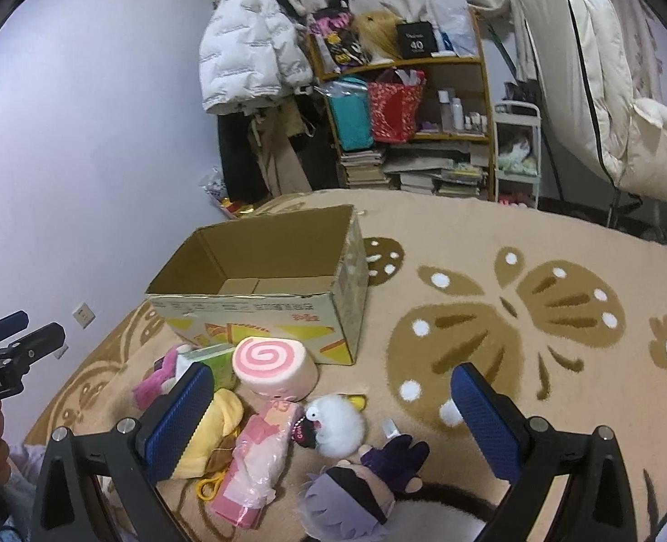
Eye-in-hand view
Pixel (505, 159) lies at roughly 89.2 cm from the camera.
Of pixel (373, 97) and pixel (493, 436), the one nearer the lens is pixel (493, 436).
As the crow flies, pixel (505, 159) to pixel (352, 303) is 101.2 cm.
